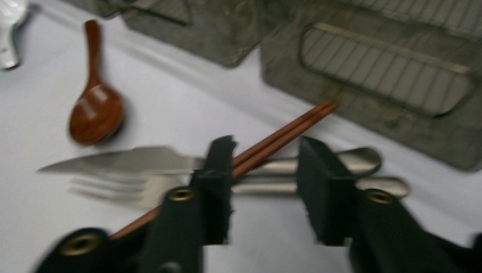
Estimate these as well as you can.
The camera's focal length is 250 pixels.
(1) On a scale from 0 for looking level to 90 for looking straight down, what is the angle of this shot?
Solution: 57°
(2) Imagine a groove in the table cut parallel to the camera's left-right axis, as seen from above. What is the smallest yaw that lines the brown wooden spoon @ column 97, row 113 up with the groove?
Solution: 73°
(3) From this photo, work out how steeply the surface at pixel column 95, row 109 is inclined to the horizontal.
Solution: 9°
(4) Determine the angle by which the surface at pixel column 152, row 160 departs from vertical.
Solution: 89°
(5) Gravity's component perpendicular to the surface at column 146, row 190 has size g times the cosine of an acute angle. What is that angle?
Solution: 5°
